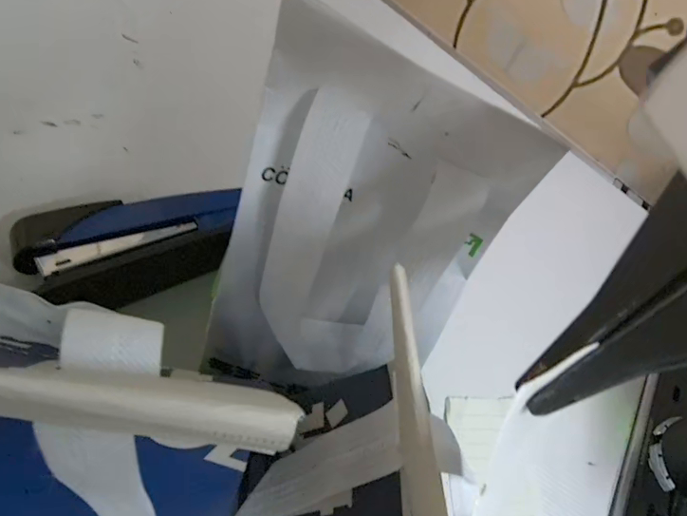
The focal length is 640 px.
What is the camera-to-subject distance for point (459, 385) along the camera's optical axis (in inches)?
18.59

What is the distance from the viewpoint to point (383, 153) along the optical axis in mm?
263

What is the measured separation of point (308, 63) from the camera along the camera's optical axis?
240 millimetres

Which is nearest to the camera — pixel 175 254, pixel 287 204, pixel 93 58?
pixel 287 204

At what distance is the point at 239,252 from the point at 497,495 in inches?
10.33

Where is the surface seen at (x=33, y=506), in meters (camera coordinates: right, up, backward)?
(-0.106, -0.083, -0.249)

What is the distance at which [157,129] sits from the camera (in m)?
0.51

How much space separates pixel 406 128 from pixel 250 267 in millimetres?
98

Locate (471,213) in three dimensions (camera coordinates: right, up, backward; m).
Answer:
(0.060, 0.019, -0.284)

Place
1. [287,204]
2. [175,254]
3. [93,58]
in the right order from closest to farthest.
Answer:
[287,204] → [175,254] → [93,58]

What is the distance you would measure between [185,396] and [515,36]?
613mm

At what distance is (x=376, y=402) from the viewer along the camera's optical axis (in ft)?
0.90

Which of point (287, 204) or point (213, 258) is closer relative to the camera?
point (287, 204)

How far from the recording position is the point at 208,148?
0.51 m

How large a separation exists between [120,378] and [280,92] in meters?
0.12

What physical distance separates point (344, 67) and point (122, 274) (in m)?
0.24

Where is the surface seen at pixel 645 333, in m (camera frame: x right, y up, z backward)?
(0.079, -0.018, -0.154)

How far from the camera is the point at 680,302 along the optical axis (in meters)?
0.15

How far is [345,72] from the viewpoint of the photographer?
9.48 inches

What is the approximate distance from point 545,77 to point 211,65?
35.9 centimetres

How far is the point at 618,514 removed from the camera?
455 mm
